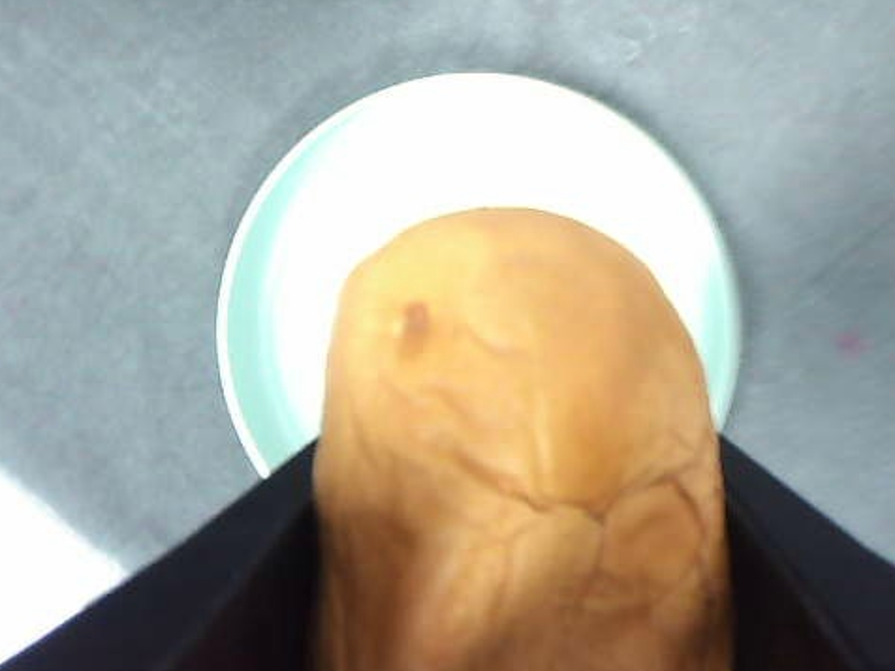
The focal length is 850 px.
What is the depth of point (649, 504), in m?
0.087
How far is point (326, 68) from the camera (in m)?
0.366
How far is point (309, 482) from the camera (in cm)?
10.2
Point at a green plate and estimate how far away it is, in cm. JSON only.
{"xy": [301, 237], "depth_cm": 34.1}
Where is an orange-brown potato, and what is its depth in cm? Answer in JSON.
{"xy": [518, 453], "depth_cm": 8.5}
